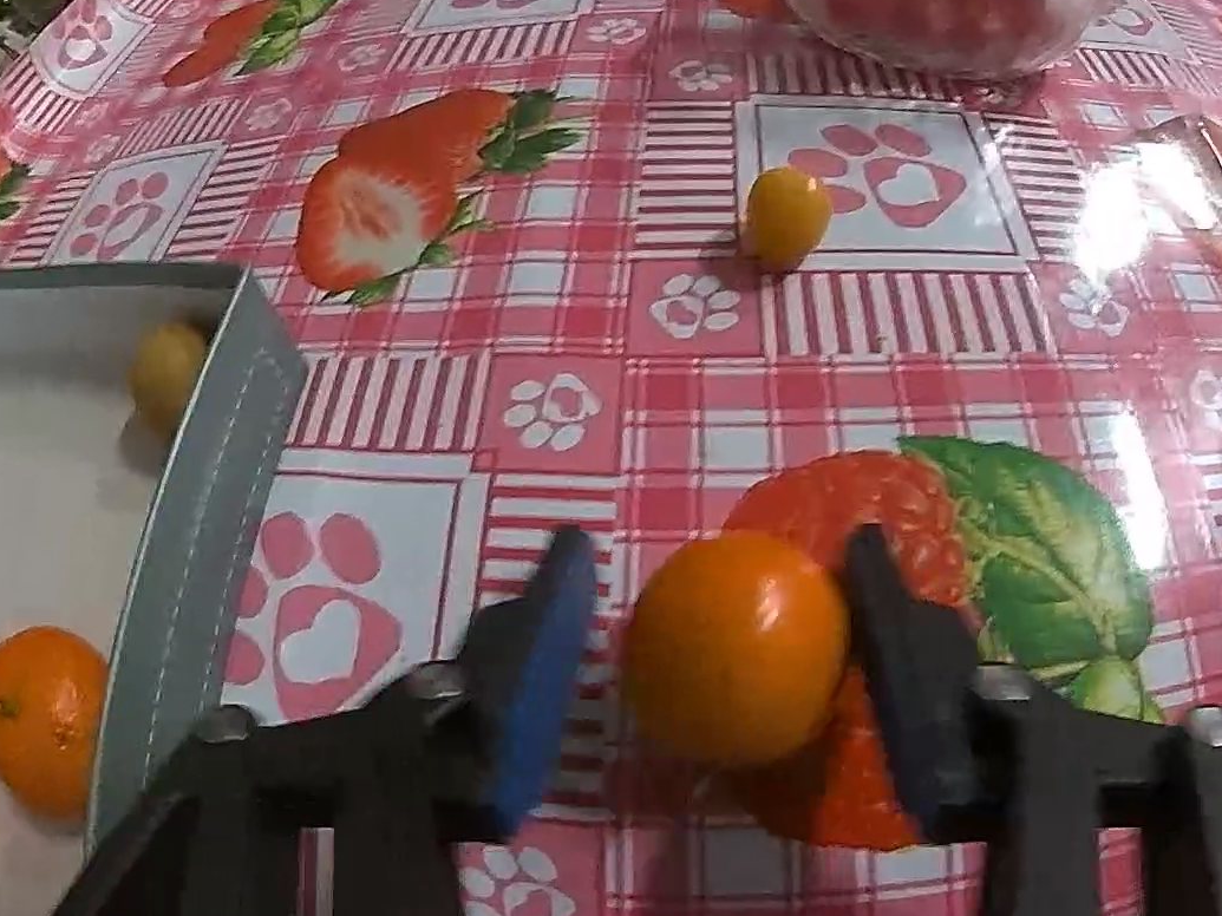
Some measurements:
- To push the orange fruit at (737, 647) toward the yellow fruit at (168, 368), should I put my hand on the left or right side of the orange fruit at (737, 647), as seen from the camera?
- right
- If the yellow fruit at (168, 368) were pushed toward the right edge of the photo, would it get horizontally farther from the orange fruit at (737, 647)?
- no
